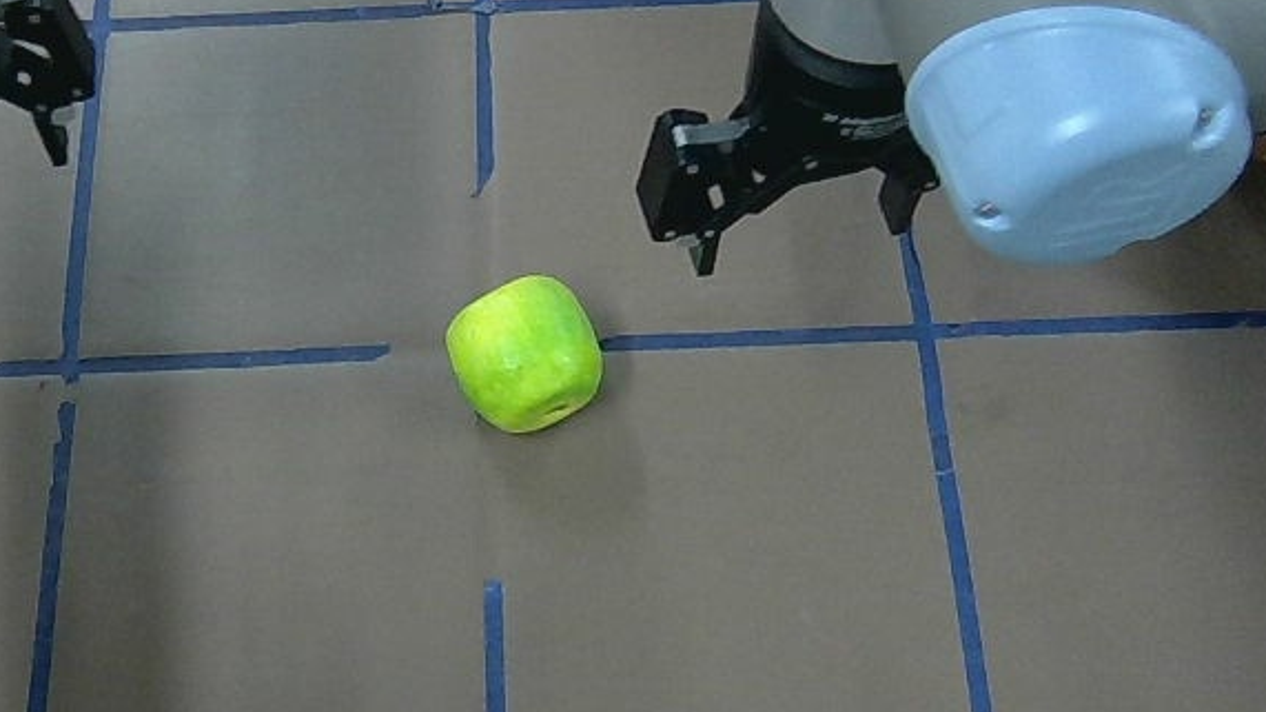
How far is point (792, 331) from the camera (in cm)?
87.5
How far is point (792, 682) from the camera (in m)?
0.799
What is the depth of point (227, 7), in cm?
99.0
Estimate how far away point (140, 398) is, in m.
0.888
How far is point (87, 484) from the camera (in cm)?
86.4
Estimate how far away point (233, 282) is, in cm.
90.8
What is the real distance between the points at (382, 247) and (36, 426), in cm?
22.4
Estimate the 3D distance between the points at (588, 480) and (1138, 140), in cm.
48.8
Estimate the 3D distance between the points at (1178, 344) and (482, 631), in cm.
42.0
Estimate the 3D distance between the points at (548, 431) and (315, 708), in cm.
19.7
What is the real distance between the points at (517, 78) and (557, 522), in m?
0.288
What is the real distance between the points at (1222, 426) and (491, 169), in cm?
43.4
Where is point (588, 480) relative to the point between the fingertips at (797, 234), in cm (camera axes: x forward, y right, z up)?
13.2, -8.5, -12.3
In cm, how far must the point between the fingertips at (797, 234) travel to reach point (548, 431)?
20.4
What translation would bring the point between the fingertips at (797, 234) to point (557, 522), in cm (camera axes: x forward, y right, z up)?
12.2, -10.2, -14.5
